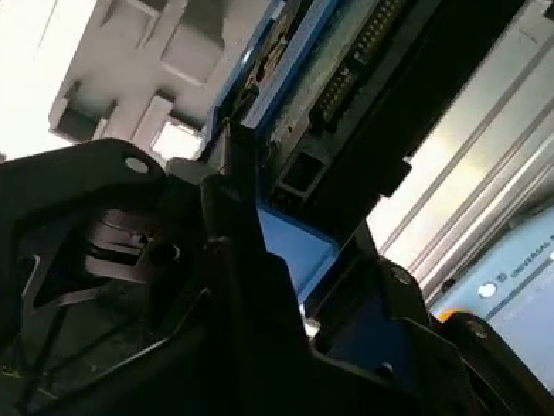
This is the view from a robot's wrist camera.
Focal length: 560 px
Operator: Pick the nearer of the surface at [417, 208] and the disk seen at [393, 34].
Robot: disk seen at [393, 34]
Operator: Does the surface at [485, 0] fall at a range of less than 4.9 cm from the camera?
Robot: No
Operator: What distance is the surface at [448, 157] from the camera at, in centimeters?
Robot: 51.7
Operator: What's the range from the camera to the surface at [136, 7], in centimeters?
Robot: 42.5
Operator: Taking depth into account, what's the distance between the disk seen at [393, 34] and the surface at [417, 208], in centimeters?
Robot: 44.0
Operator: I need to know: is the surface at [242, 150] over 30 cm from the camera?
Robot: No
